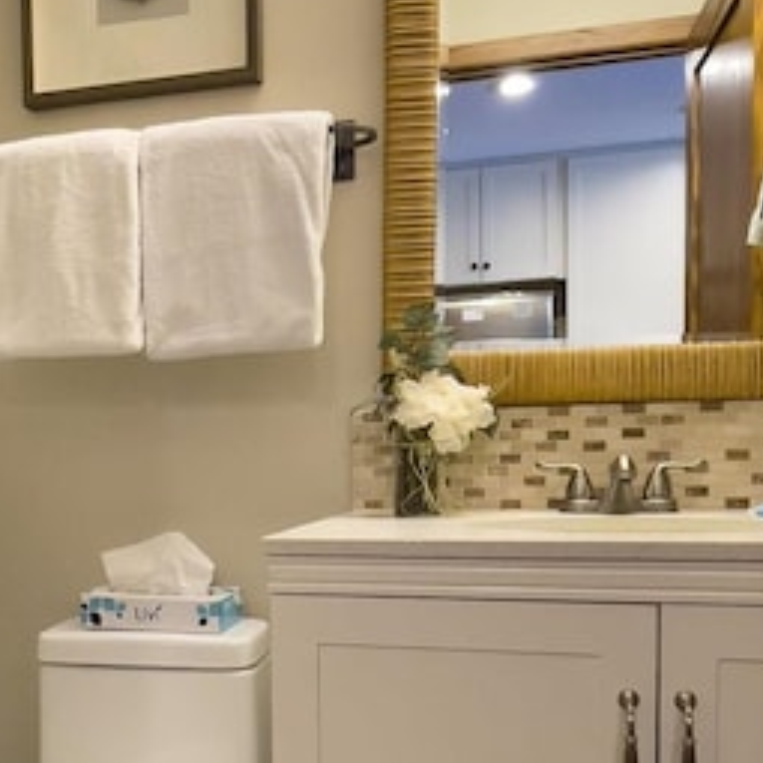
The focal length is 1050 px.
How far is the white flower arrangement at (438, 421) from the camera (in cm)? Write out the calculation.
Edge pixels: (410, 309), (439, 512)
Actual size: about 28.7 cm
Apparent size = sqrt((439 - 410)^2 + (512 - 309)^2) = 205 px
Distance = focal length * actual size / apparent size = 1050 * 28.7 / 205 = 147.0 cm
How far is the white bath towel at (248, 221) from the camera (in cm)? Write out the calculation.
Edge pixels: (235, 115), (235, 355)
Actual size: about 34.1 cm
Apparent size = 355 - 115 = 240 px
Distance = focal length * actual size / apparent size = 1050 * 34.1 / 240 = 149.2 cm
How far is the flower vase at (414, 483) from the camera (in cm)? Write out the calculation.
Edge pixels: (415, 442), (415, 517)
Actual size: about 10.8 cm
Apparent size = 517 - 442 = 75 px
Distance = focal length * actual size / apparent size = 1050 * 10.8 / 75 = 151.2 cm
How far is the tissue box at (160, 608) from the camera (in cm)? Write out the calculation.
Edge pixels: (77, 612), (244, 610)
Actual size: about 23.9 cm
Apparent size = sqrt((244 - 77)^2 + (612 - 610)^2) = 167 px
Distance = focal length * actual size / apparent size = 1050 * 23.9 / 167 = 150.3 cm
